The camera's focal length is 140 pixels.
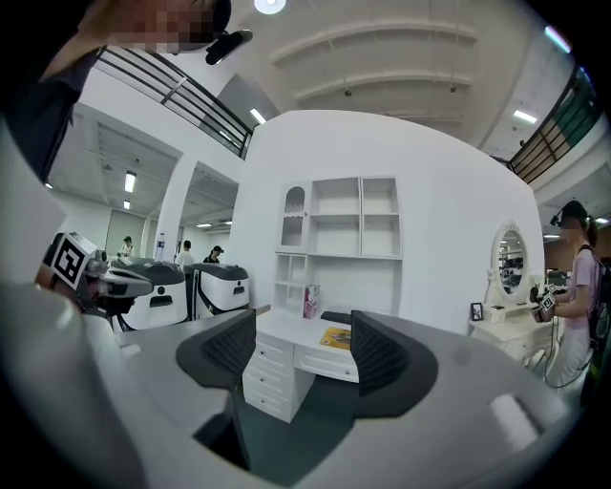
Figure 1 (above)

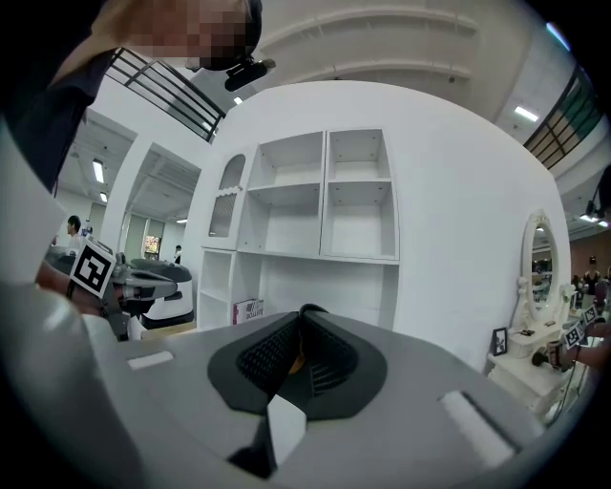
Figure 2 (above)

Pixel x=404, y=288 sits 58 centimeters from the camera.
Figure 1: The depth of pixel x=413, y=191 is 107 centimeters.
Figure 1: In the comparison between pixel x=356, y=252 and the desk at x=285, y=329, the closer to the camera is the desk at x=285, y=329.
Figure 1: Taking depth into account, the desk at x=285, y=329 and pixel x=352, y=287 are 68 centimeters apart.
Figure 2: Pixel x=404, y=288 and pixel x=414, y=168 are 65 centimeters apart.
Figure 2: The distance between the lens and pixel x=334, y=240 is 77 centimeters.
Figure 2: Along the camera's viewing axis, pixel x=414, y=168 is 64 centimeters out.
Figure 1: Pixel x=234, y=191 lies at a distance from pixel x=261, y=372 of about 287 centimeters.
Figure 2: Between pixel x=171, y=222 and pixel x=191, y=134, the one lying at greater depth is pixel x=171, y=222.
